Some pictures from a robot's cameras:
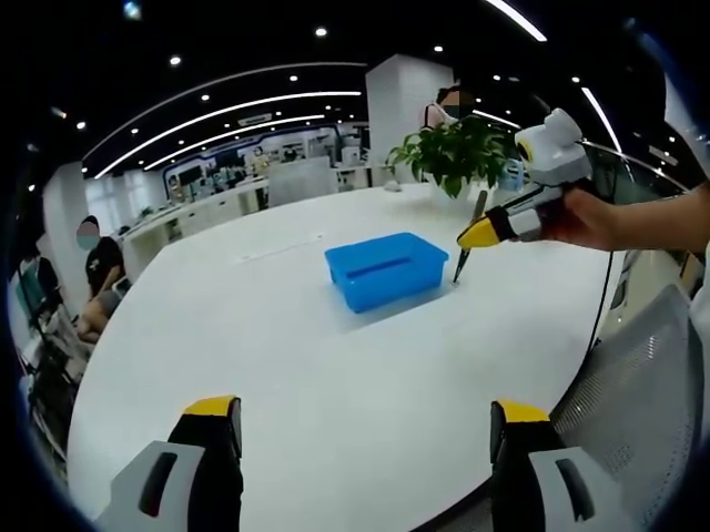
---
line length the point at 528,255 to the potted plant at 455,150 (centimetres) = 35.1
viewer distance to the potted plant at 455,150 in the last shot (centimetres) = 54.7
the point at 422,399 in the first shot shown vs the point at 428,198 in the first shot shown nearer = point at 422,399 in the first shot shown
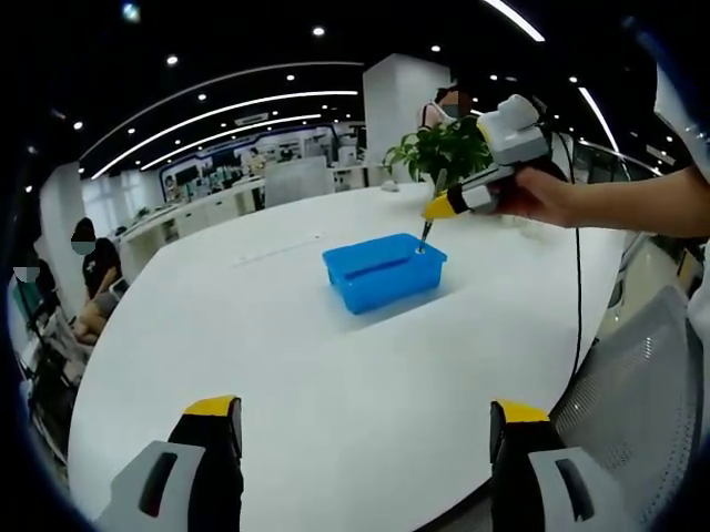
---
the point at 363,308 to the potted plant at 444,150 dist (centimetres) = 53.4
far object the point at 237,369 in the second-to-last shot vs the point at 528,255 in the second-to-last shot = point at 528,255 in the second-to-last shot
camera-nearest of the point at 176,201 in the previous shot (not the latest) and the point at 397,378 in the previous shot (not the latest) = point at 397,378 in the previous shot (not the latest)
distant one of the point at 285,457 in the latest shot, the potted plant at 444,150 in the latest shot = potted plant at 444,150 in the latest shot
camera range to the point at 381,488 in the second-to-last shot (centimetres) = 13.9
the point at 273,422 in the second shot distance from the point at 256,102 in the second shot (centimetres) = 466.9
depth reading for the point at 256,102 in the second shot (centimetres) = 283.4
